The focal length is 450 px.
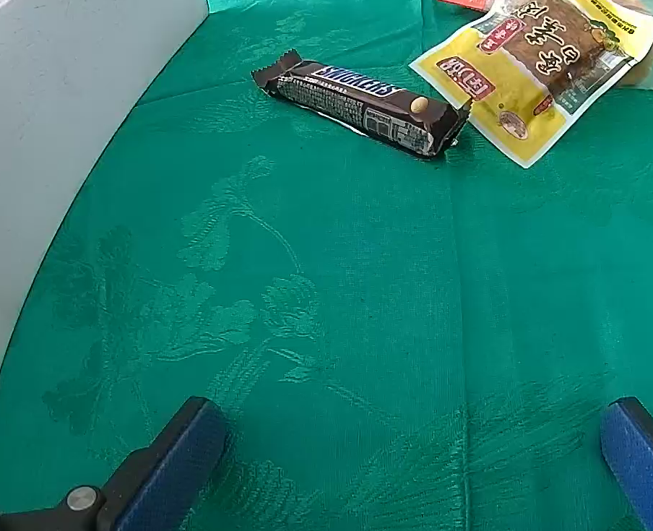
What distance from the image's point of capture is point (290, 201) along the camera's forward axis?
0.16 metres

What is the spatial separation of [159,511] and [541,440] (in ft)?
0.30

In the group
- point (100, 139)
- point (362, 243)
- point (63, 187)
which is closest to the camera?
point (362, 243)

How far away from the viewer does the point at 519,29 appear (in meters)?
0.16

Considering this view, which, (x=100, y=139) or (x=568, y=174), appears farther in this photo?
(x=100, y=139)

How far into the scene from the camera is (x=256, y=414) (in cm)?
11.4

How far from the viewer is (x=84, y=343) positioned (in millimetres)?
137

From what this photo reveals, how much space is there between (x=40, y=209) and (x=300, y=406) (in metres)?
0.14

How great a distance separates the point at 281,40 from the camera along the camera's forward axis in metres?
0.25

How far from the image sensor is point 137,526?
6.8 centimetres

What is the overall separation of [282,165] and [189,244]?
0.05 meters

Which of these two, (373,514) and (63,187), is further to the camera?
(63,187)

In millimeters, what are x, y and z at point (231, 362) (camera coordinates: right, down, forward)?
(-28, 27, 125)

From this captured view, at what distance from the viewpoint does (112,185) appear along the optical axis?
0.610 feet

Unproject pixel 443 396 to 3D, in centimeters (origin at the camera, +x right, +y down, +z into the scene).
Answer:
(2.9, 3.4, 10.8)

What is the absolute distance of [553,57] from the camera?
15.1 centimetres

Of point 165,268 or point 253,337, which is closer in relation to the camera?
point 253,337

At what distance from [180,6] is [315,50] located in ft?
0.38

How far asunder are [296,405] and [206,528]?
4.2 cm

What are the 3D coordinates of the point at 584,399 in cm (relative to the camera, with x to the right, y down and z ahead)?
(6.7, 3.6, 9.9)

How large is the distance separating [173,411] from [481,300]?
0.310 feet

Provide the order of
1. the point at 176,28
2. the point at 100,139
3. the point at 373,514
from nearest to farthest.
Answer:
1. the point at 373,514
2. the point at 100,139
3. the point at 176,28

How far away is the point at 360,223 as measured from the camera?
14.8 centimetres
